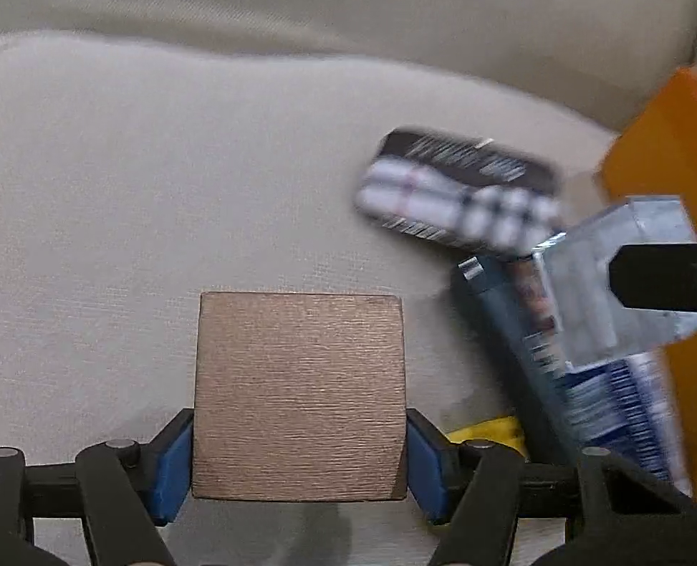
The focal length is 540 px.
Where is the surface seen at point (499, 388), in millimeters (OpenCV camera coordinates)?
(77, 53, 265)

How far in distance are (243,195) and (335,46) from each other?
18.6cm

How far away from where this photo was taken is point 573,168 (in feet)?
1.29

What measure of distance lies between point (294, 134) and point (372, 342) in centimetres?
21.8

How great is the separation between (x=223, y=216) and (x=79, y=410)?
0.12 m

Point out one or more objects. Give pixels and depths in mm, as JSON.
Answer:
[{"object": "dark blue box", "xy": [509, 338], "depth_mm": 241}, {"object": "brown cardboard box", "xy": [298, 395], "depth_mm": 136}]

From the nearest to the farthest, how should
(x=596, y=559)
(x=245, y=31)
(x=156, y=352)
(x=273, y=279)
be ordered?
(x=596, y=559)
(x=156, y=352)
(x=273, y=279)
(x=245, y=31)

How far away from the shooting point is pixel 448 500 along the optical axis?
3.96 inches

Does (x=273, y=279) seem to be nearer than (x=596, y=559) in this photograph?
No

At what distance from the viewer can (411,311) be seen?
27.7cm

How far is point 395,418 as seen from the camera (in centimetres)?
13.7

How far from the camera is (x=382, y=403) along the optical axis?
5.42 inches

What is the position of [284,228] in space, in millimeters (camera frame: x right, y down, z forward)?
(-34, -29, 284)

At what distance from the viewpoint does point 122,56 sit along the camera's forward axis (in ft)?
1.09

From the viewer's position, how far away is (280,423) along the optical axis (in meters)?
0.13

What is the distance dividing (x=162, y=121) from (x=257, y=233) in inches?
4.01

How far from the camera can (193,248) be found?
0.862 feet

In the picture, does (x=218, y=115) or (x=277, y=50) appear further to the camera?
(x=277, y=50)
